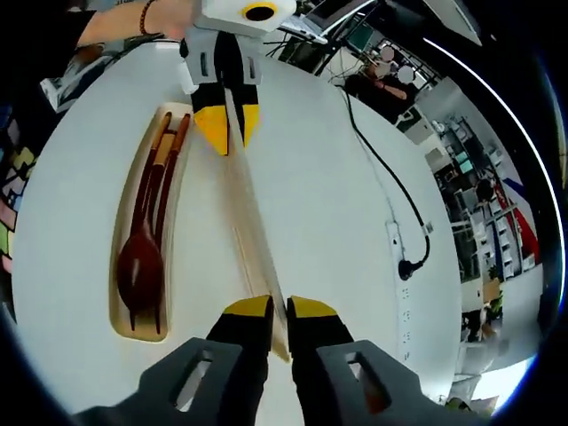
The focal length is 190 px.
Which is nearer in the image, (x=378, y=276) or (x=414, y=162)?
(x=378, y=276)

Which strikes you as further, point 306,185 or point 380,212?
point 380,212

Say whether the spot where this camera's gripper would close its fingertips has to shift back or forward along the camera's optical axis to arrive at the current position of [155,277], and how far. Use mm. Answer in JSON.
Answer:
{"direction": "back", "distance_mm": 19}

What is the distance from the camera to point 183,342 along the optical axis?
0.111 metres

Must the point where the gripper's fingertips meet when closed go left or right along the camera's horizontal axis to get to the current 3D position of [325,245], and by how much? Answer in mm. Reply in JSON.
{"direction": "right", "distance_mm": 39}

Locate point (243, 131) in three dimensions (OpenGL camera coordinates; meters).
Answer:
(-0.035, 0.073, -0.156)

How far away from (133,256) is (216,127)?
0.121 meters

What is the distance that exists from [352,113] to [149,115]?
1.488 feet

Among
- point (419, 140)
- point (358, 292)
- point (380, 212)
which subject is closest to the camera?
point (358, 292)

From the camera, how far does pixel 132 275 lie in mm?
95

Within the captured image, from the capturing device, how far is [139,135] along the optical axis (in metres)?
0.156

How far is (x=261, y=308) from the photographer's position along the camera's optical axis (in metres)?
0.088

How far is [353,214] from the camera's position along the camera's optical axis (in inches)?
10.03

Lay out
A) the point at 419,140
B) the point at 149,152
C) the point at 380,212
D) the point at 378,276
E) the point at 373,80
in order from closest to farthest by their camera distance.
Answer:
1. the point at 149,152
2. the point at 378,276
3. the point at 380,212
4. the point at 373,80
5. the point at 419,140

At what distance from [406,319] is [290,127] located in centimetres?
37.5

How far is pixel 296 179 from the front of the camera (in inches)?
9.06

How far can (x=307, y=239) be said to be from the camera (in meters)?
0.203

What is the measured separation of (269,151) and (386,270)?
9.56 inches

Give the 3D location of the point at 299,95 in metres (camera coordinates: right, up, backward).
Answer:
(0.036, 0.243, -0.331)

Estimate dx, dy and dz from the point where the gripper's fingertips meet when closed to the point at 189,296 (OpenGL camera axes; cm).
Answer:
(-8.8, -1.4, -0.2)

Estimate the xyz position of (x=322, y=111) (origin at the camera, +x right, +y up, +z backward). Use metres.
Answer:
(0.084, 0.211, -0.342)

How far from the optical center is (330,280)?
196 millimetres

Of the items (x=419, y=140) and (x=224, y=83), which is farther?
(x=419, y=140)

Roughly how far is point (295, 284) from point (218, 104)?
0.181 m

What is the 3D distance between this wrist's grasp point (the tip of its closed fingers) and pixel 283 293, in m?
0.046

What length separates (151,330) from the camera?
0.101 metres

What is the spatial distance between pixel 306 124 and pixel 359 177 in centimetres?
12.8
